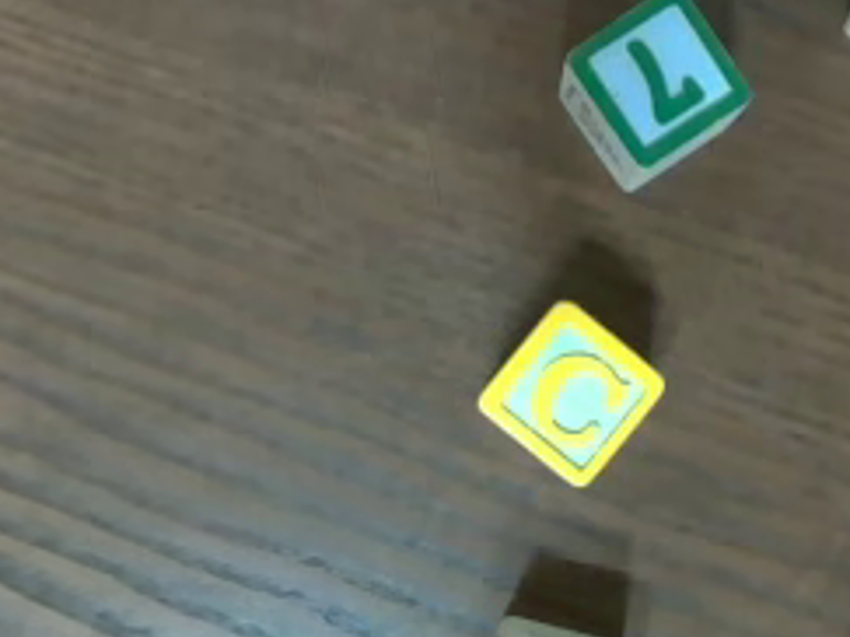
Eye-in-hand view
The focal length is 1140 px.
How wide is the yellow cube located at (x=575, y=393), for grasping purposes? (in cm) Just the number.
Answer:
3.0
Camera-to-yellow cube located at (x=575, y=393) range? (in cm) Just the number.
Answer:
24.3
